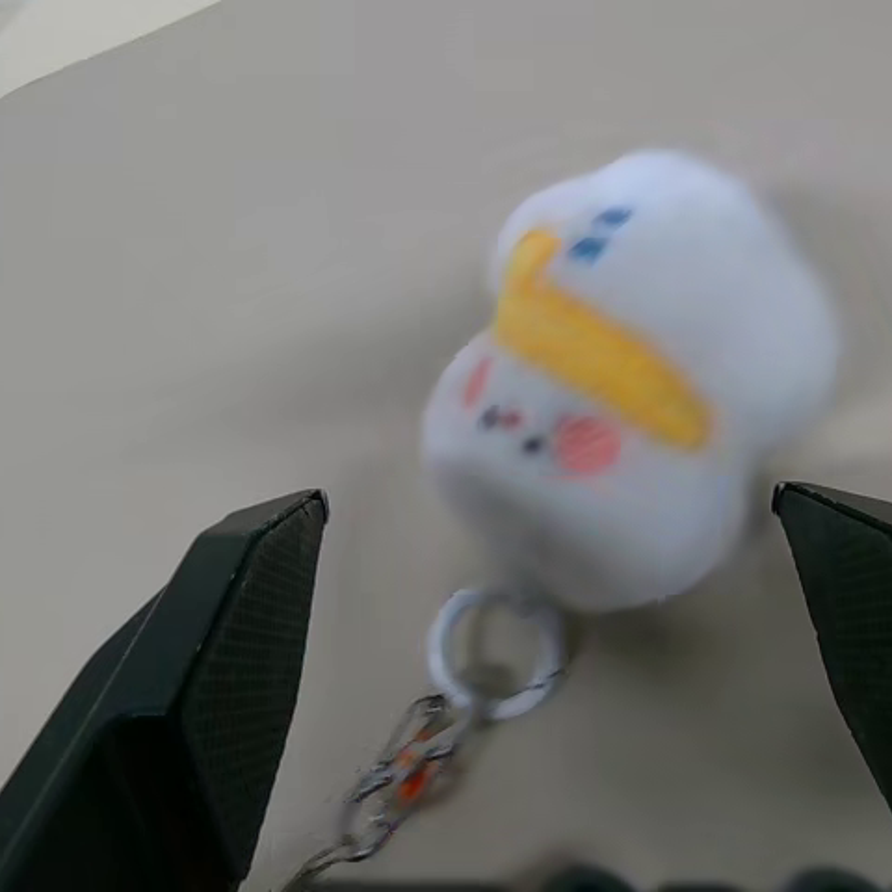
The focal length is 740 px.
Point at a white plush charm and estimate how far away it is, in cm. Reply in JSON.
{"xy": [627, 393], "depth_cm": 10.1}
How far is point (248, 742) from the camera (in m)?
0.07
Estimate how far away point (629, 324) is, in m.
0.10
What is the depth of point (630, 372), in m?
0.10
